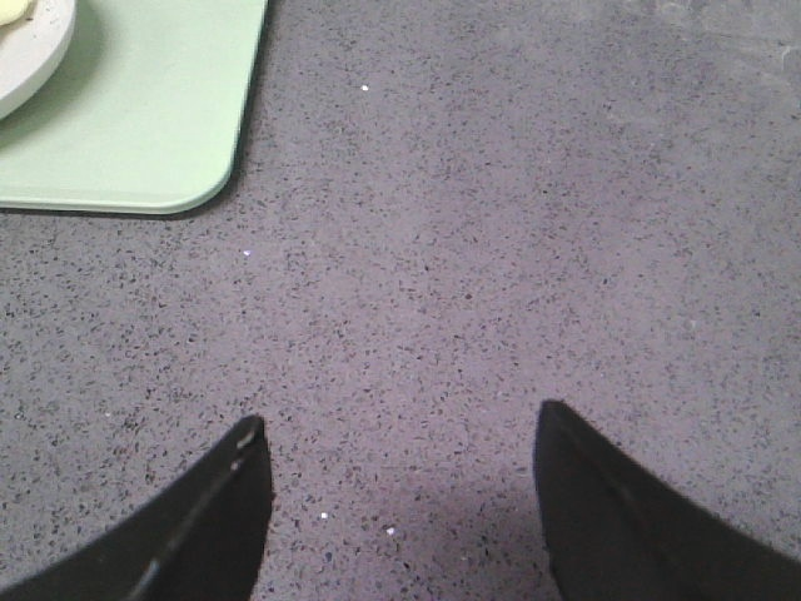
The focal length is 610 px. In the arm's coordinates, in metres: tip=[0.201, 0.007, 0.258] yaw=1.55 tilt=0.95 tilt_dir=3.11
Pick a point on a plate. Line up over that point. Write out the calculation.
Plate: pixel (34, 43)
Where the gripper would land: (409, 583)
Offset right in the image: about -0.221 m
Offset up in the image: about 0.298 m
Image right, in the arm's axes = (cos(yaw), sin(yaw)) = (cos(1.55), sin(1.55)) = (0.021, 1.000)
Image up, in the arm's axes = (-sin(yaw), cos(yaw)) = (-1.000, 0.021)
Move = offset right * image right + offset up * image up = -0.221 * (0.021, 1.000) + 0.298 * (-1.000, 0.021) = (-0.303, -0.215) m
Target = tip + move = (0.201, 0.007) + (-0.303, -0.215) = (-0.102, -0.208) m
Length of the move = sqrt((-0.303)^2 + (-0.215)^2) = 0.372 m
Lined up before moving (within 0.02 m)? 0.372 >= 0.02, so no
